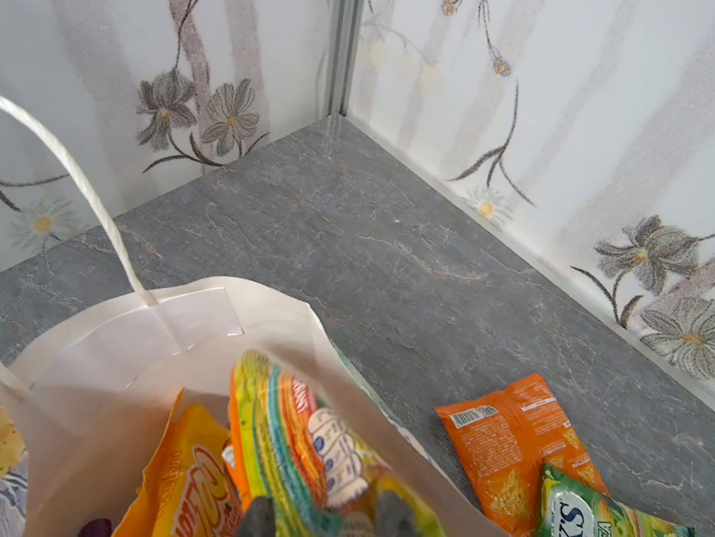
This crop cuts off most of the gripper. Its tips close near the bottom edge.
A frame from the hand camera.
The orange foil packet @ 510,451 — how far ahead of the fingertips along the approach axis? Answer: Approx. 0.226 m
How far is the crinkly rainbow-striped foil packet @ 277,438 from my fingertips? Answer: Approx. 0.027 m
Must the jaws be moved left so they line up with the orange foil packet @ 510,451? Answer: No
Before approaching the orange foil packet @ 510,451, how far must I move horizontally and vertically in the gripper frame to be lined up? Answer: 0.182 m to the right, 0.230 m down
